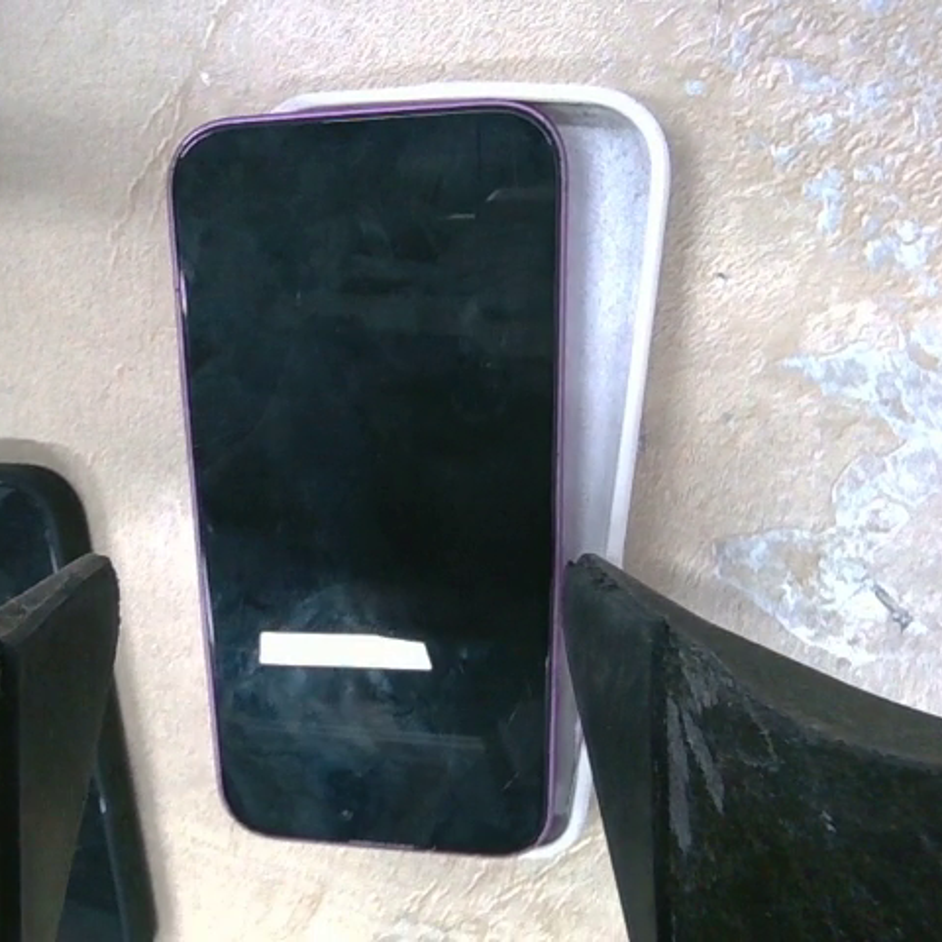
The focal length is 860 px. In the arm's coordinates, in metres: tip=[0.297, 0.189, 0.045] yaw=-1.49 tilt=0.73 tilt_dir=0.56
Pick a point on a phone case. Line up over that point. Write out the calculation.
Phone case: pixel (607, 126)
Spot straight below the gripper: (376, 541)
Error right in the image: about 0.036 m
Error up in the image: about 0.074 m
Image right, in the arm's axes = (cos(yaw), sin(yaw)) = (cos(-1.49), sin(-1.49)) = (0.081, -0.997)
Image up, in the arm's axes = (-sin(yaw), cos(yaw)) = (0.997, 0.081)
Move = error right * image right + error up * image up = 0.036 * (0.081, -0.997) + 0.074 * (0.997, 0.081) = (0.077, -0.030) m
Target = tip + move = (0.297, 0.189) + (0.077, -0.030) = (0.374, 0.159) m
Distance to move = sqrt(0.077^2 + (-0.030)^2) = 0.083 m
Lined up already (within 0.02 m)? 0.083 >= 0.02, so no
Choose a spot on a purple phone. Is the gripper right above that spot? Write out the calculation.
Purple phone: pixel (366, 216)
Spot straight below the gripper: (376, 541)
Error right in the image: about -0.002 m
Error up in the image: about 0.059 m
Image right, in the arm's axes = (cos(yaw), sin(yaw)) = (cos(-1.49), sin(-1.49)) = (0.081, -0.997)
Image up, in the arm's axes = (-sin(yaw), cos(yaw)) = (0.997, 0.081)
Move = error right * image right + error up * image up = -0.002 * (0.081, -0.997) + 0.059 * (0.997, 0.081) = (0.059, 0.007) m
Target = tip + move = (0.297, 0.189) + (0.059, 0.007) = (0.356, 0.196) m
Distance to move = sqrt(0.059^2 + 0.007^2) = 0.059 m
Lined up (within 0.02 m)? 0.059 >= 0.02, so no
